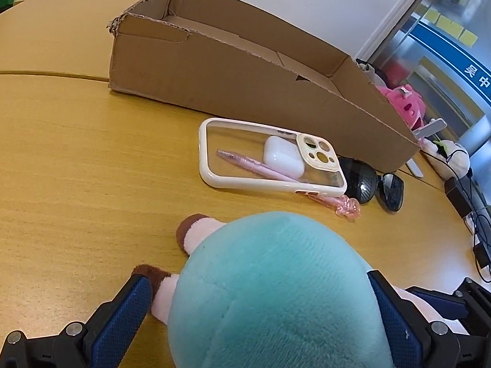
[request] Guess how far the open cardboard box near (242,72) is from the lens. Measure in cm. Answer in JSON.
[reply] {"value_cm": 20.9}
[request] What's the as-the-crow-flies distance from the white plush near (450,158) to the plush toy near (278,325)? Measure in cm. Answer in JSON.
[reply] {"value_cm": 79.2}
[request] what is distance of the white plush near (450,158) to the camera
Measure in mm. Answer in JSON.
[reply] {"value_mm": 580}
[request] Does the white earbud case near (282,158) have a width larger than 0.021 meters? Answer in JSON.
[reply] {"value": true}
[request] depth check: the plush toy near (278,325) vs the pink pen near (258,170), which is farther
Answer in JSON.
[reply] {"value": "pink pen"}
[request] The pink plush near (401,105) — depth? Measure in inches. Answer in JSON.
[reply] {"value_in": 23.6}
